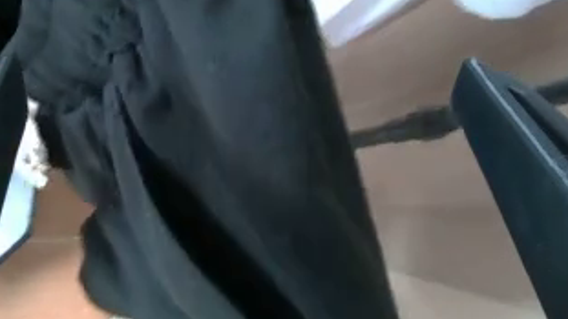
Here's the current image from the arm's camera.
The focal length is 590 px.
| pixel [557, 55] z distance from camera | 72cm. |
| pixel [368, 4] z distance from camera | 72cm. |
| pixel [515, 33] z distance from camera | 79cm. |
| pixel [81, 310] z distance from camera | 123cm. |
